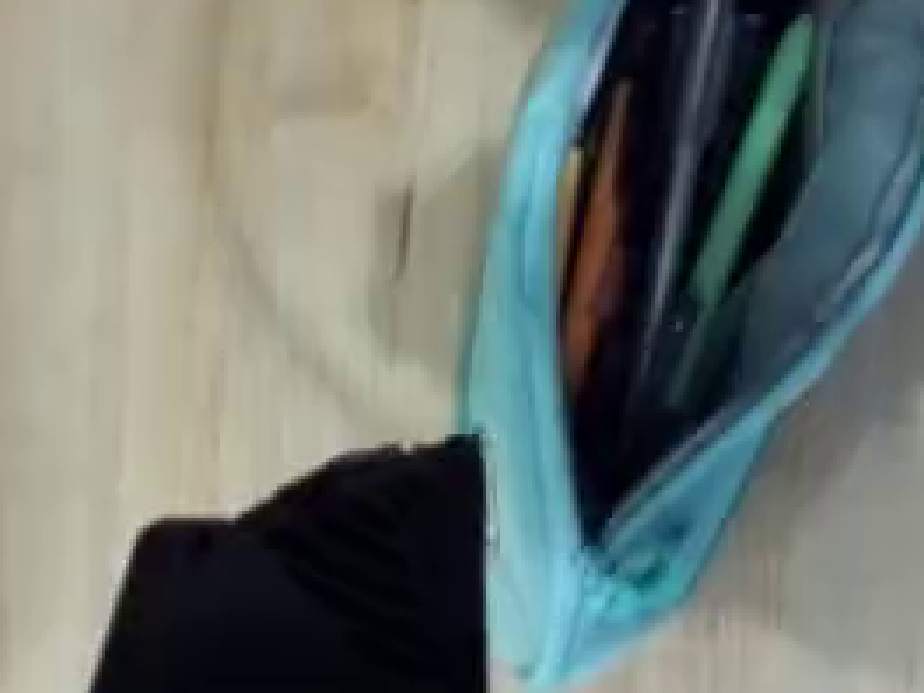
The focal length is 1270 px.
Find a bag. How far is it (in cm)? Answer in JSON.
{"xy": [582, 579], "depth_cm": 32.7}
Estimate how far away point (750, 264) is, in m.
0.358
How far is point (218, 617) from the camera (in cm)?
12.9
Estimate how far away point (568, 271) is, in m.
0.379
